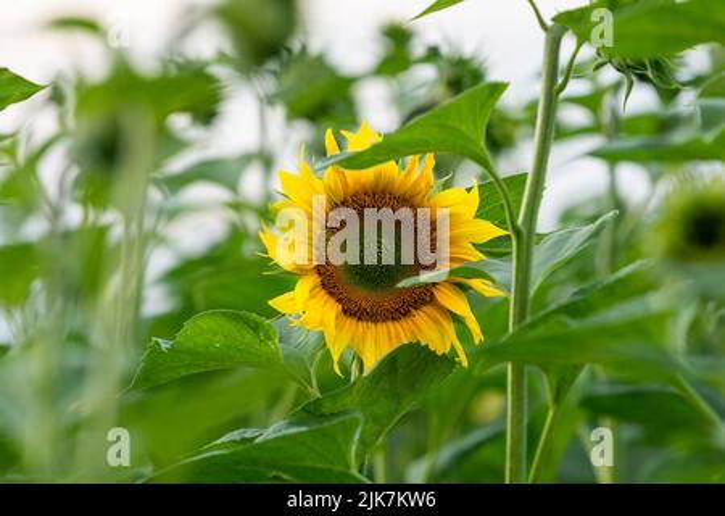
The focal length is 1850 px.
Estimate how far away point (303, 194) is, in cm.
143.3
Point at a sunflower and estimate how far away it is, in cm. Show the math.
Pixel: (376, 287)
Endpoints: (327, 133), (466, 365)
Size in the image = √((466 - 327)² + (365 - 133)²) = 270 px
True size ≈ 21.3 cm
Distance from the camera = focal length · true size / size in the image = 1850 · 21.3 / 270 = 145.9 cm
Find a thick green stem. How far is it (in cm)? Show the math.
Pixel: (526, 257)
Endpoints: (509, 482), (555, 24)
Size in the image = √((555 - 509)² + (482 - 24)²) = 460 px
True size ≈ 33.0 cm
Distance from the camera = focal length · true size / size in the image = 1850 · 33.0 / 460 = 132.7 cm
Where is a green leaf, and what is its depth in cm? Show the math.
Pixel: (279, 455)
Endpoints: (150, 479), (356, 442)
Size in the image = √((356 - 150)² + (479 - 442)²) = 209 px
True size ≈ 14.5 cm
Distance from the camera = focal length · true size / size in the image = 1850 · 14.5 / 209 = 128.3 cm
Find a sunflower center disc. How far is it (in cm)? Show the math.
Pixel: (377, 276)
Endpoints: (371, 194), (377, 321)
Size in the image = √((377 - 371)² + (321 - 194)²) = 127 px
True size ≈ 10.1 cm
Distance from the camera = focal length · true size / size in the image = 1850 · 10.1 / 127 = 147.1 cm
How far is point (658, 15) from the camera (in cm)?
114.3
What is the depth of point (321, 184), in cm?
143.8
